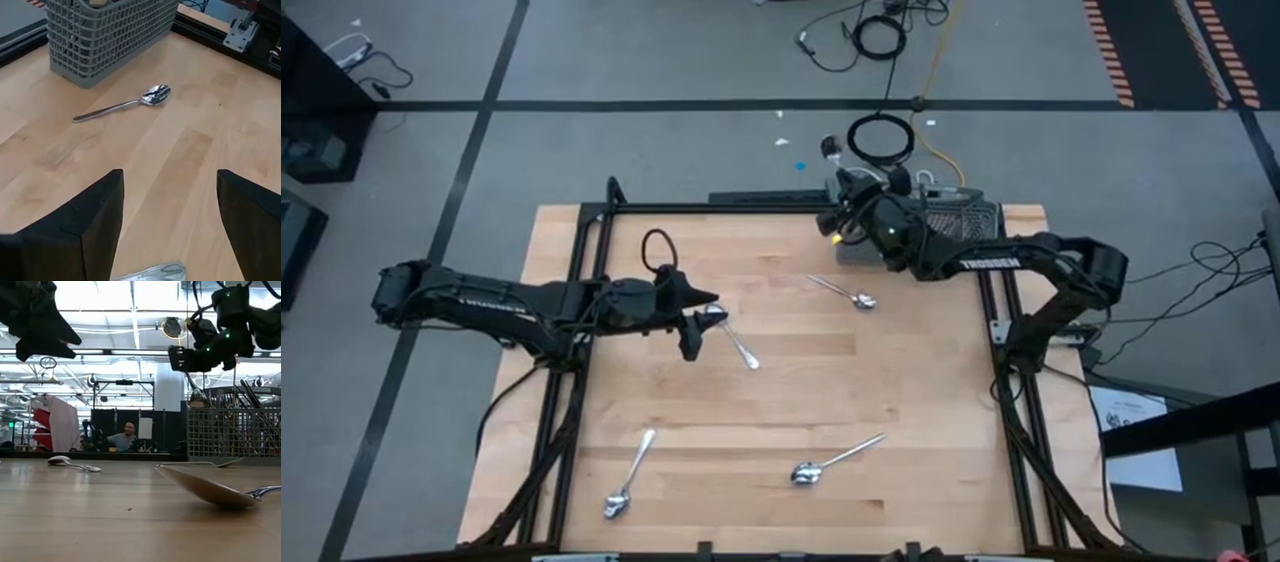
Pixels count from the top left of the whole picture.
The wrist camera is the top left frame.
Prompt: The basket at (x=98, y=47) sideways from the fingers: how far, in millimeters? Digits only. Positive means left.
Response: 84

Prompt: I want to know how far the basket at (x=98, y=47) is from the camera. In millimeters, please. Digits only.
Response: 389

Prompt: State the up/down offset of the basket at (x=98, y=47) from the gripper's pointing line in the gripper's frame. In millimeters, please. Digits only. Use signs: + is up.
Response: 48

